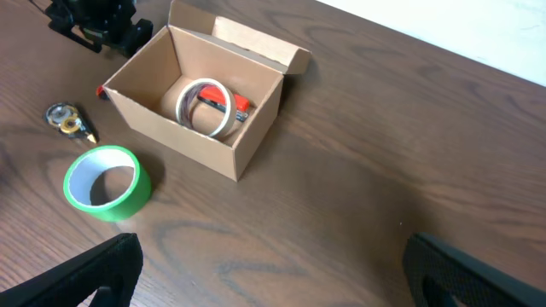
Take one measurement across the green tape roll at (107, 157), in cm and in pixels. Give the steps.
Real size ≈ 9.8 cm
Edges: (80, 157), (135, 211)
Size in the image = √((135 - 80)² + (211 - 157)²) = 77 px
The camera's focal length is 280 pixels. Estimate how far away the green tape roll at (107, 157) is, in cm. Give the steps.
Depth = focal length × real size / size in the image = 280 × 9.8 / 77 = 35.6 cm
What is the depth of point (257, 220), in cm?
37.8
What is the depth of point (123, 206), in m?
0.340
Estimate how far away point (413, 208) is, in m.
0.401
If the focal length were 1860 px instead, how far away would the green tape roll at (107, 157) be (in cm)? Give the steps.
Depth = focal length × real size / size in the image = 1860 × 9.8 / 77 = 236.7 cm
